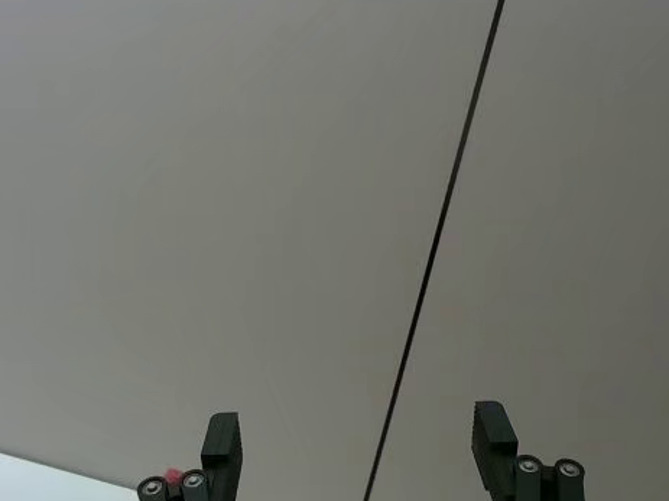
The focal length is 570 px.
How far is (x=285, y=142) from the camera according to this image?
0.397 meters

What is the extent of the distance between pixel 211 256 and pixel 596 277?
0.274 m

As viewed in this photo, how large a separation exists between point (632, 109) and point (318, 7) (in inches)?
8.30

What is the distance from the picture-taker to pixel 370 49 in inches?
14.72

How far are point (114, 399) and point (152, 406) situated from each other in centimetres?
3.2

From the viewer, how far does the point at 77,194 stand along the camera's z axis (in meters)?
0.429

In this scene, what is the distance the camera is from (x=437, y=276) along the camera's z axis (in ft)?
1.327

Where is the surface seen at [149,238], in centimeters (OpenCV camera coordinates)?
(-13.9, -0.9, 43.0)

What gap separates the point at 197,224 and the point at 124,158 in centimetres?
7.1

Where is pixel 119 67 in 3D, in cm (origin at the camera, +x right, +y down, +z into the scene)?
(-15.1, -12.9, 40.1)

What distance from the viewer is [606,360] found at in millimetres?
399

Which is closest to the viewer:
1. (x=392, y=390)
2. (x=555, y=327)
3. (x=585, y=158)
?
(x=585, y=158)

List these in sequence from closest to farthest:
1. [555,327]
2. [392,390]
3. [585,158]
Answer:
[585,158] < [555,327] < [392,390]

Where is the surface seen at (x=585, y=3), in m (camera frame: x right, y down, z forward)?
(0.154, -0.152, 0.346)

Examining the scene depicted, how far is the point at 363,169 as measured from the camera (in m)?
0.394

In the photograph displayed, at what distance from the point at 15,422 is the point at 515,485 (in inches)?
18.91

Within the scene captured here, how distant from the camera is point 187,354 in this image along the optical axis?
0.449 metres

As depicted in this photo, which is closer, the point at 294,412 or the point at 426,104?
the point at 426,104

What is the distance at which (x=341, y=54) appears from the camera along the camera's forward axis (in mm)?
377

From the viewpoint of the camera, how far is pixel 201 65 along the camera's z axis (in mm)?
392

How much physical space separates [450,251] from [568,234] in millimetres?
80

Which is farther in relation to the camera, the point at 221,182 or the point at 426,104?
the point at 221,182

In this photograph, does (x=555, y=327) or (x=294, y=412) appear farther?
(x=294, y=412)
